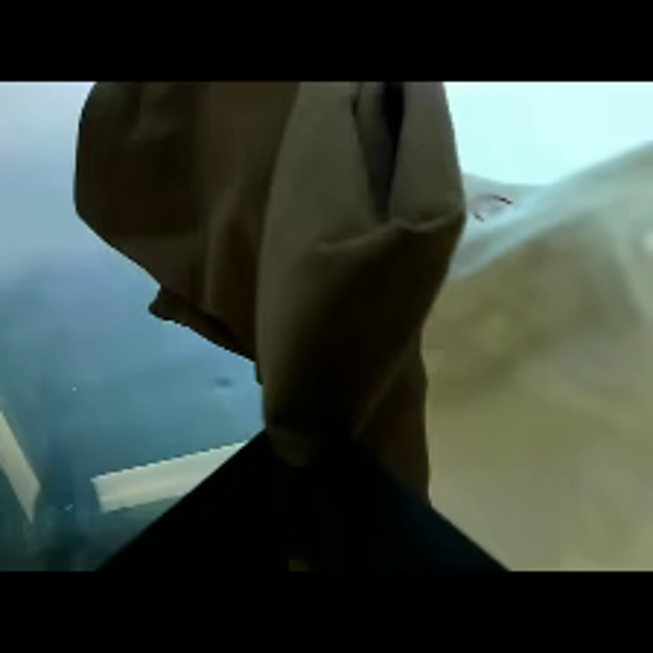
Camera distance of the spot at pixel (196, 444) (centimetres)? Around 51.2 cm.
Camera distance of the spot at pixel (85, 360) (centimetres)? Around 52.0 cm.
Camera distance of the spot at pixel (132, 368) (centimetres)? Around 50.9 cm.
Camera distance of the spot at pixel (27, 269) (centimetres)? Around 51.0 cm.
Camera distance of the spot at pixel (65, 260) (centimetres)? Around 49.7 cm.
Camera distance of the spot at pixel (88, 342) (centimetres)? Around 51.4 cm.
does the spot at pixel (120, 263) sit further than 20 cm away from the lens Yes.
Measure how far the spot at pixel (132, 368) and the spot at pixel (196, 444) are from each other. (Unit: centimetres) Around 7.6 cm.
